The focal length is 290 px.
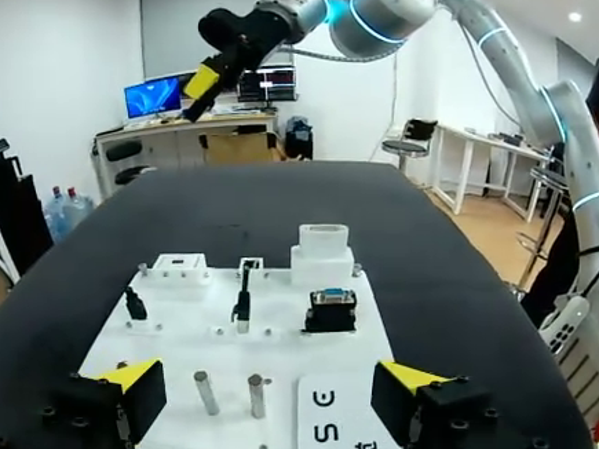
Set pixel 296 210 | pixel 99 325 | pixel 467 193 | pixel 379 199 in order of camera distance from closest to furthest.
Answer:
pixel 99 325 → pixel 296 210 → pixel 379 199 → pixel 467 193

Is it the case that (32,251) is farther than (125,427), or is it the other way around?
(32,251)

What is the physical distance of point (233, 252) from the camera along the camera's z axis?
0.347 m

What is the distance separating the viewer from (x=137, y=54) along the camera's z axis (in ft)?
8.505

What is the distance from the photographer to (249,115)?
2272 mm

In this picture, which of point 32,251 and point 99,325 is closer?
point 99,325

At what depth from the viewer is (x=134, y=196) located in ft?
1.797

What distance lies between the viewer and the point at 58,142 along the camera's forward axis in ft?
5.533

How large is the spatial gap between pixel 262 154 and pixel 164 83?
1.846 m

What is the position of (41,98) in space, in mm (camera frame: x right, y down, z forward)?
(-1914, -1076, 1416)

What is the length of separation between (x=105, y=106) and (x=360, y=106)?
259.3 cm

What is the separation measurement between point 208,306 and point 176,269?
5.2 cm

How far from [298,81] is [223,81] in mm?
2739

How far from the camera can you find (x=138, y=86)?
2.482m

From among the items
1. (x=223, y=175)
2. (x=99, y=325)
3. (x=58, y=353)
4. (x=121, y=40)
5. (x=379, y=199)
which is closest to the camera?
(x=58, y=353)

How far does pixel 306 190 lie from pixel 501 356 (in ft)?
1.426

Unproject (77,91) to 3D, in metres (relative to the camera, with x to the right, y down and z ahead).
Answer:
(-1.889, -1.269, 1.818)

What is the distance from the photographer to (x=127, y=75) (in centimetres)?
251.1

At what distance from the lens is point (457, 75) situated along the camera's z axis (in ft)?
7.513

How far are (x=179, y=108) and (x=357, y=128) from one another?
1871mm

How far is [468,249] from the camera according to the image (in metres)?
0.367

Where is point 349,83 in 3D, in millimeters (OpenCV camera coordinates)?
(542, -1476, 2752)

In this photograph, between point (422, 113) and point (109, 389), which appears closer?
point (109, 389)
